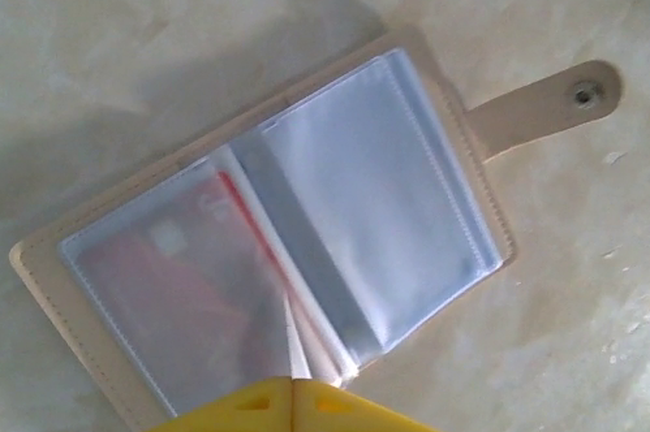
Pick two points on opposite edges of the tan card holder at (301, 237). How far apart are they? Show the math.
Physical span ≈ 20.5 cm
Opposite edges: (86, 366), (610, 66)
Span in the image = sqrt((610 - 86)^2 + (366 - 66)^2) = 604 px
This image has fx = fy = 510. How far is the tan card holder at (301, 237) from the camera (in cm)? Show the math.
Distance from the camera = focal length * physical span / span in the image = 510 * 20.5 / 604 = 17.3 cm
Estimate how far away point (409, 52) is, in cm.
19.1
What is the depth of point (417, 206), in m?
0.191
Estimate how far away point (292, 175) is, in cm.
17.5
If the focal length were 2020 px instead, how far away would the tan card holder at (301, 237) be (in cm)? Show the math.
Distance from the camera = focal length * physical span / span in the image = 2020 * 20.5 / 604 = 68.6 cm
